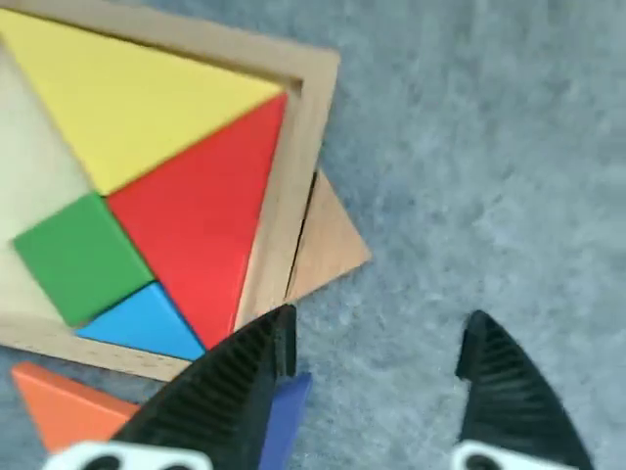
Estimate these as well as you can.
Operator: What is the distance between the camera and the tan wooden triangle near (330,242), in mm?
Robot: roughly 145 millimeters
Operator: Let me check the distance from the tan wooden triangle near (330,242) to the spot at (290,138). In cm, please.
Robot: roughly 3.6 centimeters
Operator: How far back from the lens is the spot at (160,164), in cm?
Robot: roughly 14.2 centimeters
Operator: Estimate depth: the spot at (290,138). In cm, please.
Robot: roughly 14.1 centimeters
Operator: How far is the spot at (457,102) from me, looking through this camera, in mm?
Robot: roughly 146 millimeters
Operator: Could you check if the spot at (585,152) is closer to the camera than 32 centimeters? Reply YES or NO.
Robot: YES
